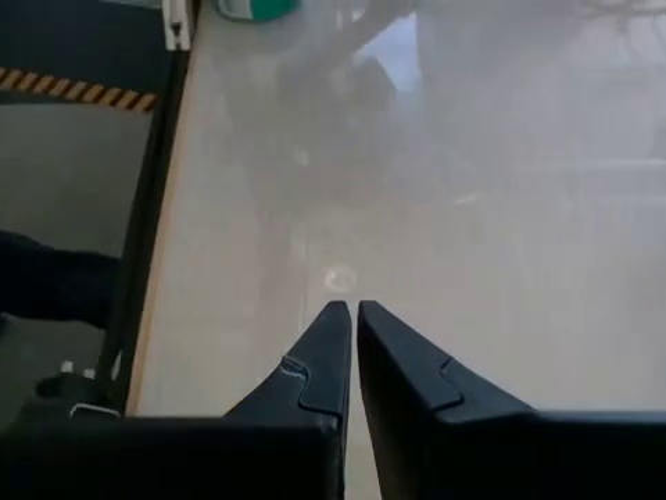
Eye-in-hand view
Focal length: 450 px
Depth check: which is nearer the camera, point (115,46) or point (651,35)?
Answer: point (651,35)
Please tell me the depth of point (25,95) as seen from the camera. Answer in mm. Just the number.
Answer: 1387
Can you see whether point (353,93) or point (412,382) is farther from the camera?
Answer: point (353,93)
